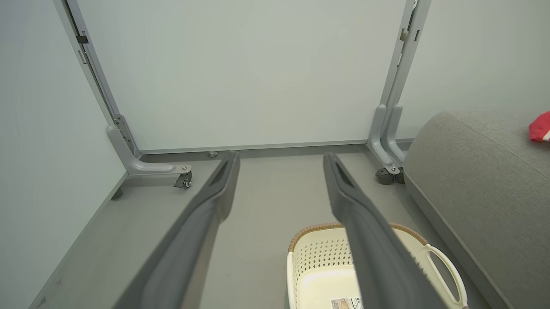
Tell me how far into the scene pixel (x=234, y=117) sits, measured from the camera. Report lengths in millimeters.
780 millimetres.

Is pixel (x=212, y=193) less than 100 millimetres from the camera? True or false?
True.

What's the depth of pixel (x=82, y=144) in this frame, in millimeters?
530 millimetres.

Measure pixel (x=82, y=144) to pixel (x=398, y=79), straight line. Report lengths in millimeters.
1012 millimetres.

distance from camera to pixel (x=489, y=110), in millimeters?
500 millimetres.

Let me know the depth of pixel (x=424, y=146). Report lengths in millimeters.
587 millimetres.

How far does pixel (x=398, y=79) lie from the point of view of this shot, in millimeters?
757 millimetres.

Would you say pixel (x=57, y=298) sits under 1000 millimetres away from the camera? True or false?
True.

